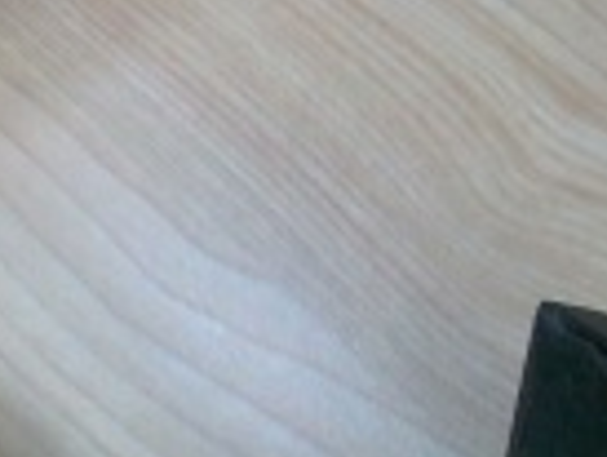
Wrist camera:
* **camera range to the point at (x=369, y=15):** 8 in
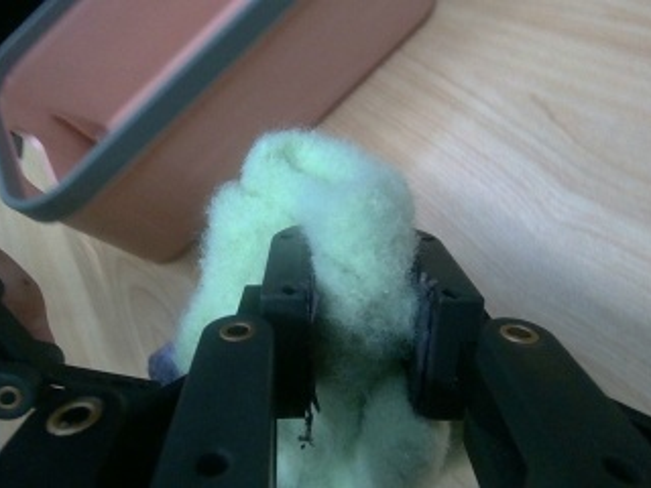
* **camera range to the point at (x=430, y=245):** 4 in
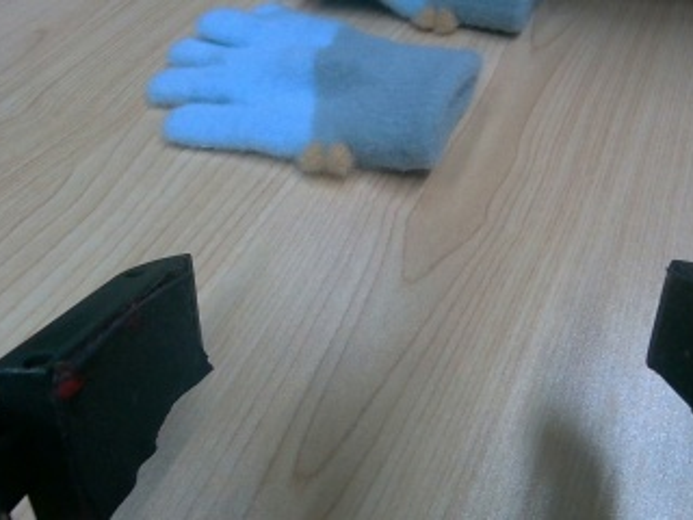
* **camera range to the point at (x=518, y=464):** 4 in
